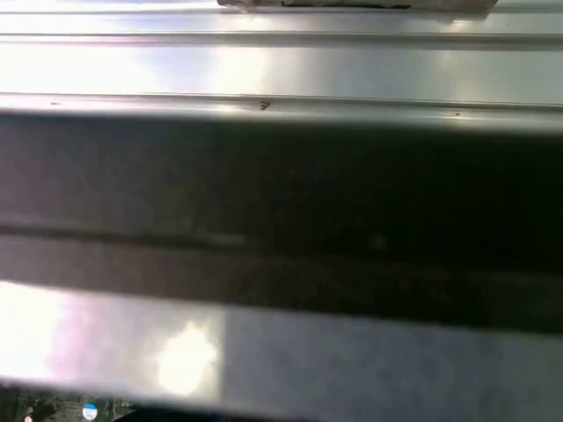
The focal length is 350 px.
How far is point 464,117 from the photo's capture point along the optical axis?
0.196 metres

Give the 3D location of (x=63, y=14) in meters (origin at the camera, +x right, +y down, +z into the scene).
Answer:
(-0.141, -0.131, 0.224)

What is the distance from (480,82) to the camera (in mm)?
196

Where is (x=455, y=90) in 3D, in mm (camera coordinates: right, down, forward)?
(100, -72, 197)

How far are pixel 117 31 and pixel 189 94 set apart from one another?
65 mm

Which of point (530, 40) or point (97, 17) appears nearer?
point (530, 40)

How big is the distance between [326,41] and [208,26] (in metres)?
0.074

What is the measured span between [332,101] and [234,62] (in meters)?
0.065

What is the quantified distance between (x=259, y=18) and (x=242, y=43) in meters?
0.018

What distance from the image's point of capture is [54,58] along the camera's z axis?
220 mm

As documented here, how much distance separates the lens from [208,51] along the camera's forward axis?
213mm

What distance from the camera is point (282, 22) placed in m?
0.210

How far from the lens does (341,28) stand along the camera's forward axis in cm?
20.6

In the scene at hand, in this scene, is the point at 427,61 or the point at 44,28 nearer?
the point at 427,61

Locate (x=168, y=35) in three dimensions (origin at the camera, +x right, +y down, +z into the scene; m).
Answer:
(-0.070, -0.113, 0.216)

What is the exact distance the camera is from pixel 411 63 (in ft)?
0.661

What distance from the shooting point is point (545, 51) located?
0.636ft

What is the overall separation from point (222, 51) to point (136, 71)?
5.5cm

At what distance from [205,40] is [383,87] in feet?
0.368

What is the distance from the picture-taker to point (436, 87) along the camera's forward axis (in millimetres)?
199
